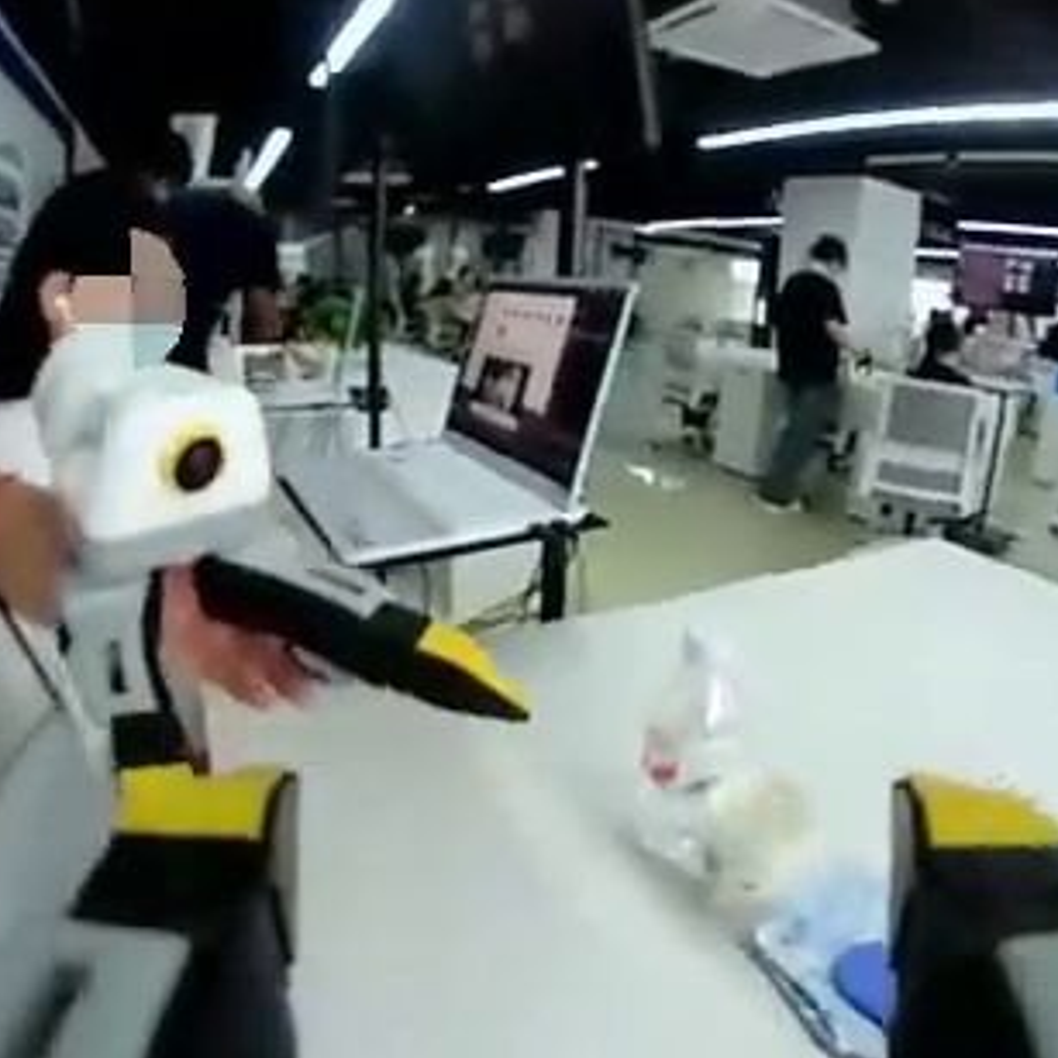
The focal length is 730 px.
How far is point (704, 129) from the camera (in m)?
5.269
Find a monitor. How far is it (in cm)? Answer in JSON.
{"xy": [532, 387], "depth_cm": 84.5}
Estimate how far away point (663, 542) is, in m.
3.300
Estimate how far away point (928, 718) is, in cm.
64.4
